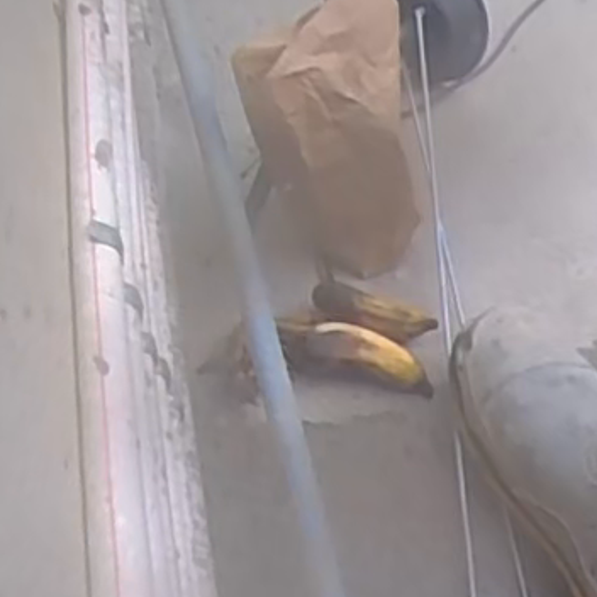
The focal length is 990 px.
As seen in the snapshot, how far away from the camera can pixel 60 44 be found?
59.9 cm

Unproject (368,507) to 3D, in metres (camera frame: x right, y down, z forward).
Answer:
(0.050, 0.147, 0.695)

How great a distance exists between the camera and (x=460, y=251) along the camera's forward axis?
0.806 m

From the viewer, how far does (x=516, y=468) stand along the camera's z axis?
63.1 centimetres

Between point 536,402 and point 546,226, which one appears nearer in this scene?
point 536,402

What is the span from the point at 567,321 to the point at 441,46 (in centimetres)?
29.3

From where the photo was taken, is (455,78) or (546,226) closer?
(546,226)

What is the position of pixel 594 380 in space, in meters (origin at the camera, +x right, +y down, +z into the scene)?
(0.199, 0.055, 0.664)

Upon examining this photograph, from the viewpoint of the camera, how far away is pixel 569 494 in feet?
1.949

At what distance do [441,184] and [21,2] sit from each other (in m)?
0.401

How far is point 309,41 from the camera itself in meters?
0.667

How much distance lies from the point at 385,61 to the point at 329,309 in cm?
18.8

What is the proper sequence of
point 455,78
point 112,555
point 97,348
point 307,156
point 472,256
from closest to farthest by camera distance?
point 112,555 → point 97,348 → point 307,156 → point 472,256 → point 455,78

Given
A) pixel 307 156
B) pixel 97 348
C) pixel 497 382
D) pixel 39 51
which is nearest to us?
pixel 97 348

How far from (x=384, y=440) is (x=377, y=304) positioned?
0.104 metres

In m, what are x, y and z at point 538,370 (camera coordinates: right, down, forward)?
(0.159, 0.048, 0.653)

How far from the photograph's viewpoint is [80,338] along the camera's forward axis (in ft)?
1.532

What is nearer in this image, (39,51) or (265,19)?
(39,51)

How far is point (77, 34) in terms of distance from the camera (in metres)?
0.618

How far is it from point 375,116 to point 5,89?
0.870ft

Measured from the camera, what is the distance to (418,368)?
732 mm

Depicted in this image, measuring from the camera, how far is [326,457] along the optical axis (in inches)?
28.41

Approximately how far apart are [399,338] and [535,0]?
0.470 meters
